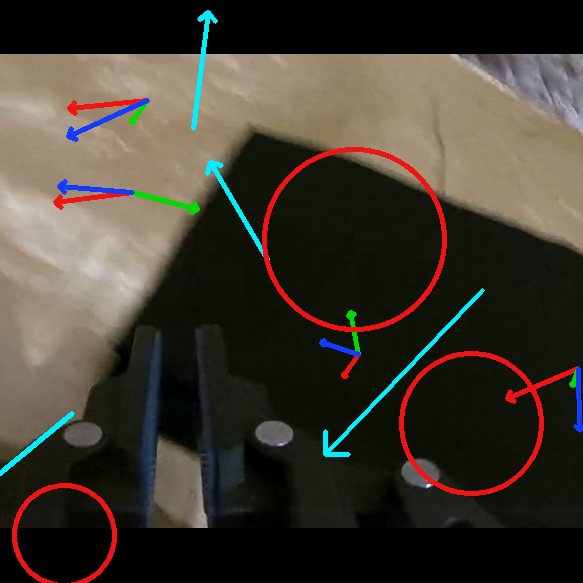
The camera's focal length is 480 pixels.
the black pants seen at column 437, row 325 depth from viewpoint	7 in
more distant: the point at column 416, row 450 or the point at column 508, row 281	the point at column 508, row 281
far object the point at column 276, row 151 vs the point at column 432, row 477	the point at column 276, row 151
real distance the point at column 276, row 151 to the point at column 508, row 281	5 in
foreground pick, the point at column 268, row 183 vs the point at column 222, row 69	the point at column 268, row 183
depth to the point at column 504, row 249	9 in
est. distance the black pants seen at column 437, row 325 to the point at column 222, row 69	8 in
